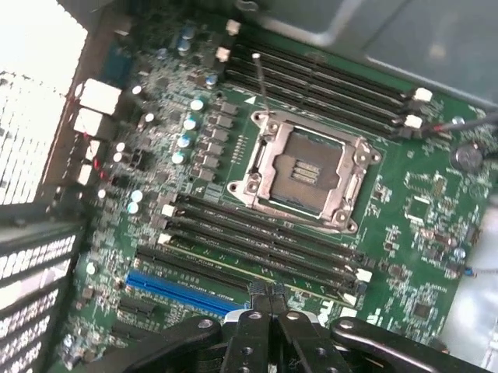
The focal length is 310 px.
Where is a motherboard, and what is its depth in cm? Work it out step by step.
Pixel: (308, 186)
Opposite edges: (95, 184), (471, 249)
Apparent span = √((471 - 95)² + (249 - 184)²) = 382 px
Physical span ≈ 29.4 cm
Distance = focal length · physical span / apparent span = 310 · 29.4 / 382 = 23.9 cm
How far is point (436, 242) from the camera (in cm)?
23.6
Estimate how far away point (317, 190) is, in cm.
23.0
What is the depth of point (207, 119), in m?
0.230
